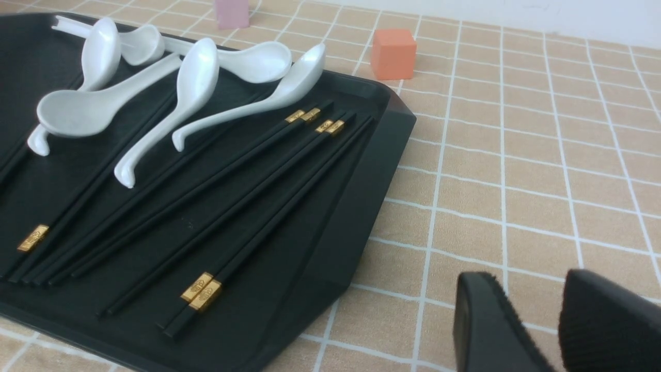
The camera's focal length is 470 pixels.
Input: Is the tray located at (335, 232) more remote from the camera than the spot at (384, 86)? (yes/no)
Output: no
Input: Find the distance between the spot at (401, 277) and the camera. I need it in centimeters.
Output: 29.4
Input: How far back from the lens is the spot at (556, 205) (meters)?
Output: 0.349
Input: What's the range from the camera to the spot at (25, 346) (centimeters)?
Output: 25.5
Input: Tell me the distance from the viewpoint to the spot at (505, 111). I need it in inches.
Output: 17.4
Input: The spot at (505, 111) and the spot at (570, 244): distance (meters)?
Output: 0.167
